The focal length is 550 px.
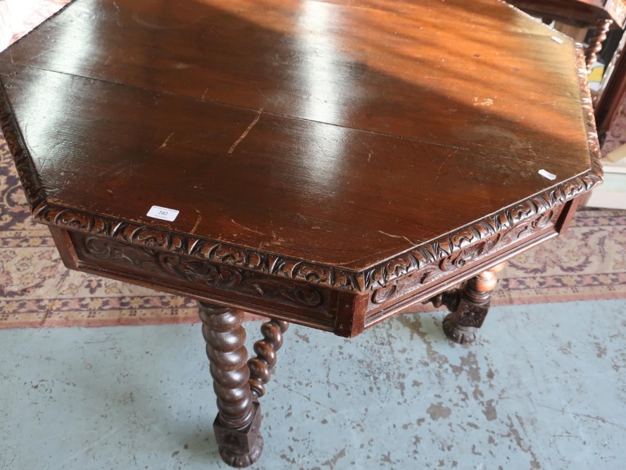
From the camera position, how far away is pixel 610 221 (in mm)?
2017

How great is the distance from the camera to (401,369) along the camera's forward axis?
1.54 metres

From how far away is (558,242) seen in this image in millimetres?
1936

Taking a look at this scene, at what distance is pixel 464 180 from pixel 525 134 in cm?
20

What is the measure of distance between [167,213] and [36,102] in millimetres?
428

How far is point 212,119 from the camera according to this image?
1.01 meters

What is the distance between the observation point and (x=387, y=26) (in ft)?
4.31

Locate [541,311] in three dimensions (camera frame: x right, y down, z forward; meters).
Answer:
(0.72, 0.24, 1.71)

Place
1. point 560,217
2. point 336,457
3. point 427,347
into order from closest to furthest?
1. point 560,217
2. point 336,457
3. point 427,347

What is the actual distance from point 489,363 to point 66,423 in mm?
1150

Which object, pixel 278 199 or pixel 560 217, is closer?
pixel 278 199

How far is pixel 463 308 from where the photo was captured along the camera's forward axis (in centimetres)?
153

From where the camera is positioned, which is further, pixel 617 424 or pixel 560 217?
pixel 617 424

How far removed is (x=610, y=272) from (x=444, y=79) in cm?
109

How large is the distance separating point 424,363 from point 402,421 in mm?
198

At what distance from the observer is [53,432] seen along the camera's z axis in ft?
4.45

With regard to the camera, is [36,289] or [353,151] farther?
[36,289]

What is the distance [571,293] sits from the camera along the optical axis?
1.76m

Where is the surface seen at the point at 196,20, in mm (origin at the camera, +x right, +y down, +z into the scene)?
(-281, -515, 1314)

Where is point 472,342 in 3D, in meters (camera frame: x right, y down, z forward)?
(0.47, 0.32, 1.62)

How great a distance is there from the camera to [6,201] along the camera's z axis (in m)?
1.95

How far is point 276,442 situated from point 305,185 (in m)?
0.78

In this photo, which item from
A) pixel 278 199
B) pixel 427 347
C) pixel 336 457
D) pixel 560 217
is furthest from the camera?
pixel 427 347
